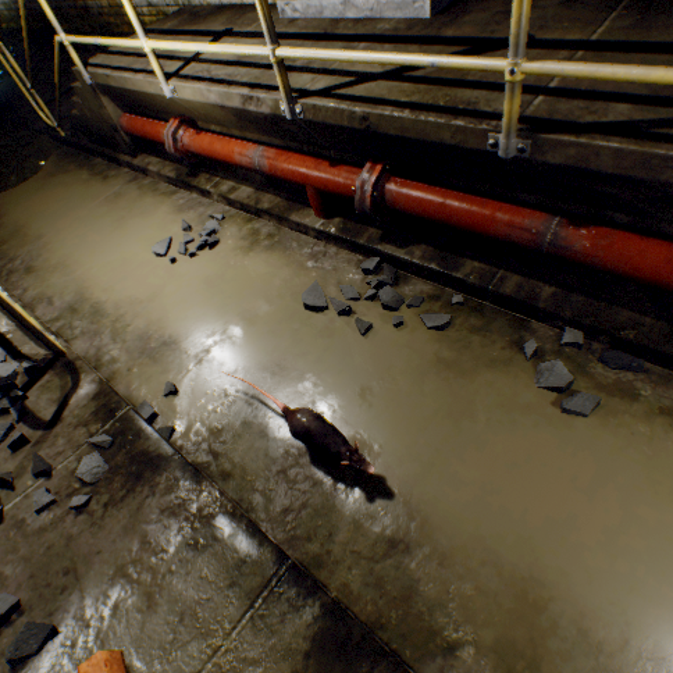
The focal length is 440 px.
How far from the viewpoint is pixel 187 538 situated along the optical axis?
1.93 m

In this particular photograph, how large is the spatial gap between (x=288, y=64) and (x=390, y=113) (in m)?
1.09

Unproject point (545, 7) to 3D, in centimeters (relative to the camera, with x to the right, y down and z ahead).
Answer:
(116, -184, 247)

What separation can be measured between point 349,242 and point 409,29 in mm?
1345

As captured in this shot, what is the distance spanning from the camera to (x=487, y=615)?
1711 mm

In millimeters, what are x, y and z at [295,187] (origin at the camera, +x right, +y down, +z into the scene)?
(-309, -1106, 3197)

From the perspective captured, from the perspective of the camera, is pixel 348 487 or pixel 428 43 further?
pixel 428 43

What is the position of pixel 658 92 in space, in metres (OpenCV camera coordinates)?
(1.25, -0.96, 1.77)

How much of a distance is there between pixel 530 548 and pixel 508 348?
94cm

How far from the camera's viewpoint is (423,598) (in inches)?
69.9

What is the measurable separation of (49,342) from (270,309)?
4.18 ft

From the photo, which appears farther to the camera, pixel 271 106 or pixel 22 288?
pixel 22 288

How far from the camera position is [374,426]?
2.23m

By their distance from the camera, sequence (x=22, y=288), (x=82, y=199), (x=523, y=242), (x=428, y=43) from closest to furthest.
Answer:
(x=523, y=242)
(x=428, y=43)
(x=22, y=288)
(x=82, y=199)

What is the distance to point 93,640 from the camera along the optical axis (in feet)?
5.57

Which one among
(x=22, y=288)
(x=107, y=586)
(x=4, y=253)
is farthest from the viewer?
(x=4, y=253)

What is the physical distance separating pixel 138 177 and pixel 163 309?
2.10m

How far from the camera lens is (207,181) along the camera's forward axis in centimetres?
375

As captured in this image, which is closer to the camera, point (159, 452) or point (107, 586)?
point (107, 586)

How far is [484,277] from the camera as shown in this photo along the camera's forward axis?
250cm

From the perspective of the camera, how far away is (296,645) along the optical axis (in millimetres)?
1635

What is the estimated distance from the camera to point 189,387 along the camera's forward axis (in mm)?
2592

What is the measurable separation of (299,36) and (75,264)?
2.53 metres
